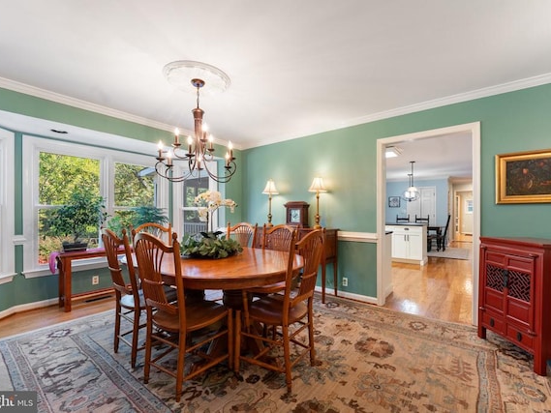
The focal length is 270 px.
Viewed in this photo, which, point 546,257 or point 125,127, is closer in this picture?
point 546,257

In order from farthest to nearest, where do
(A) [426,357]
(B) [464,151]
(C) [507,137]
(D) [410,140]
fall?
(B) [464,151], (D) [410,140], (C) [507,137], (A) [426,357]

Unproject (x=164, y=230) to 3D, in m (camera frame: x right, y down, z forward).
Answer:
(-1.31, 0.29, 3.18)

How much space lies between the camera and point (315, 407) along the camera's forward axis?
1.58 m

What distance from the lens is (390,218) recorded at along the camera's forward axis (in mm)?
10072

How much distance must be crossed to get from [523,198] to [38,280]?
5.36 metres

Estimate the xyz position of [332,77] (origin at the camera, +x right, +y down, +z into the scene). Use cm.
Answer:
(53, -119, 246)

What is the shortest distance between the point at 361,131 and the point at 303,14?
2.09m

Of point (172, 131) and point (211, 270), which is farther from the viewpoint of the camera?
point (172, 131)

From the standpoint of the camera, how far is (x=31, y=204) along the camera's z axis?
3281 mm

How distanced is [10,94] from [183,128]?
1.80 metres

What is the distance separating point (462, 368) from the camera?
196cm

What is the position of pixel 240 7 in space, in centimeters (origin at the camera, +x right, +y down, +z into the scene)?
(-21, -120, 161)

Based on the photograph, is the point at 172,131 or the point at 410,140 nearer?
the point at 410,140

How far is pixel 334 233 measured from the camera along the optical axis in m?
3.62

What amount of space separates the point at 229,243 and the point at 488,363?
2.28 metres

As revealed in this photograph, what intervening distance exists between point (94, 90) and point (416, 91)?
10.7ft

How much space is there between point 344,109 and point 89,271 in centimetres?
394

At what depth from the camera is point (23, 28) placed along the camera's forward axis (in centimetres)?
182

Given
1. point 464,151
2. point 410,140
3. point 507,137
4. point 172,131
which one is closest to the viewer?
point 507,137

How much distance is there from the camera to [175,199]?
472 cm

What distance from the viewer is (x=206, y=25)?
1771 mm

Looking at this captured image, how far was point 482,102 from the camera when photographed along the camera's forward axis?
268cm
